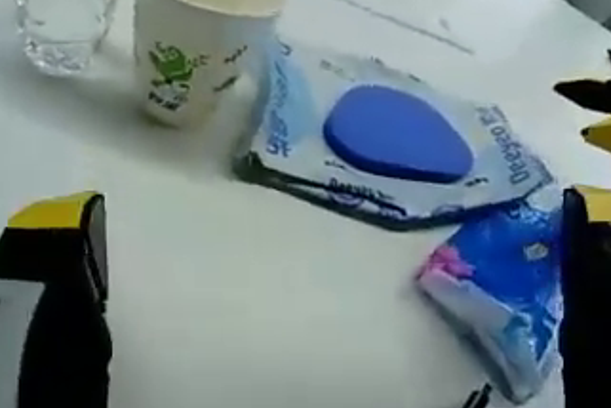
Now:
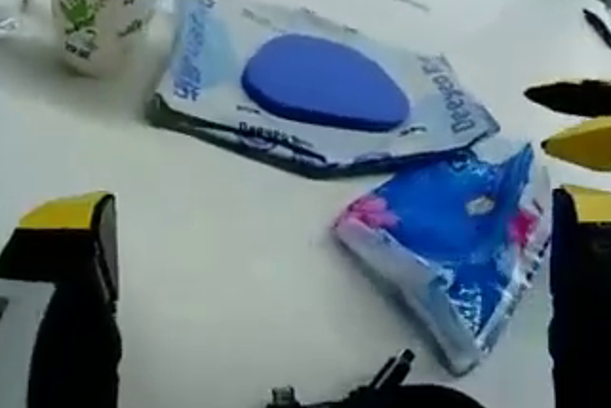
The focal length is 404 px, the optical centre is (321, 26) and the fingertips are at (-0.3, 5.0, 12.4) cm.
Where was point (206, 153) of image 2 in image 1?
[297, 208]
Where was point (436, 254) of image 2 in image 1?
[511, 299]
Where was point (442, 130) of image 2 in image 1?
[502, 181]
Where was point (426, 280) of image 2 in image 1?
[503, 323]
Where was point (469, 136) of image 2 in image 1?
[525, 187]
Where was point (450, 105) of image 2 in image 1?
[508, 157]
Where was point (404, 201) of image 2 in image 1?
[473, 249]
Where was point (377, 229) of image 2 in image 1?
[461, 280]
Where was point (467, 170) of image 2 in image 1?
[521, 218]
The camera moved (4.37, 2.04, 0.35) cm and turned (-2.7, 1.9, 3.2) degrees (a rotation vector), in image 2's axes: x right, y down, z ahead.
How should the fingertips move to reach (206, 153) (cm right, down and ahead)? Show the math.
Match in image 1: (297, 208)
Lens distortion: too large to triangulate
Estimated depth ≈ 18.9 cm
Right of the camera ≈ -5.7 cm
Down from the camera ≈ 6.3 cm
Offset = (right, down, depth) − fingertips = (-5.7, 6.3, 18.9) − (-0.3, 5.0, 12.4) = (-5.4, 1.3, 6.5) cm
Between the fingers? no
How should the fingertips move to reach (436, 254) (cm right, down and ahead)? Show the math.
Match in image 1: (511, 299)
Lens distortion: too large to triangulate
Estimated depth ≈ 15.6 cm
Right of the camera ≈ 5.2 cm
Down from the camera ≈ 10.3 cm
Offset = (right, down, depth) − fingertips = (5.2, 10.3, 15.6) − (-0.3, 5.0, 12.4) = (5.5, 5.3, 3.2) cm
Between the fingers? no
